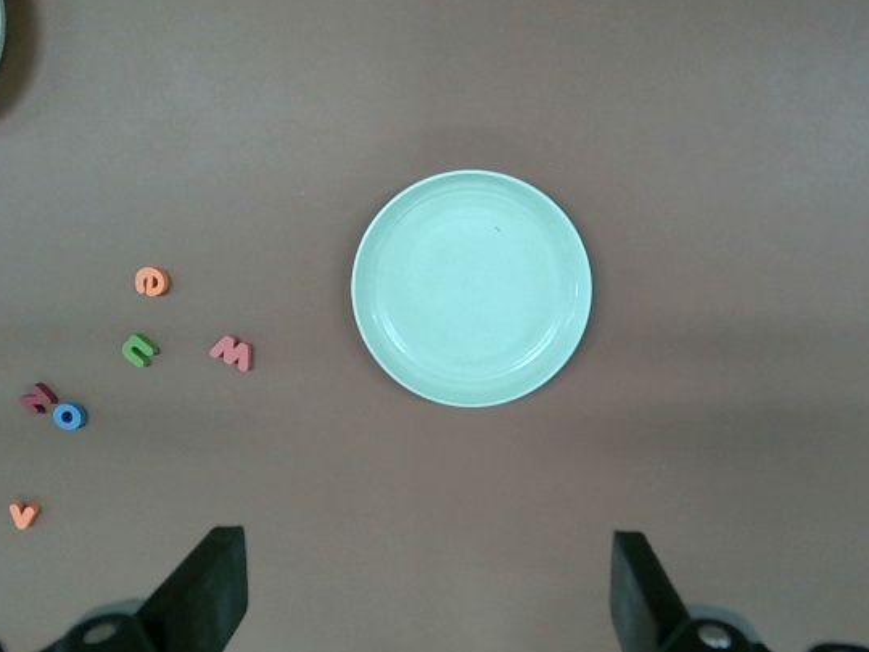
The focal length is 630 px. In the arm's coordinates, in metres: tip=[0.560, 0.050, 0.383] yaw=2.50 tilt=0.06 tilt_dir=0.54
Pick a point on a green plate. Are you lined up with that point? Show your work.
Green plate: pixel (472, 288)
Where the gripper would land: (468, 312)
Gap right in the picture ≈ 0.003 m
Gap up in the picture ≈ 0.021 m
Picture right, in the arm's axes = (cos(yaw), sin(yaw)) = (cos(2.50), sin(2.50)) = (-0.801, 0.598)
Picture up, in the arm's axes = (-sin(yaw), cos(yaw)) = (-0.598, -0.801)
Move = gap right * picture right + gap up * picture up = 0.003 * (-0.801, 0.598) + 0.021 * (-0.598, -0.801) = (-0.015, -0.015) m
New position = tip + move = (0.560, 0.050) + (-0.015, -0.015) = (0.545, 0.035) m
Distance to move = sqrt((-0.015)^2 + (-0.015)^2) = 0.021 m
Lined up (within 0.02 m)? 0.021 >= 0.02, so no
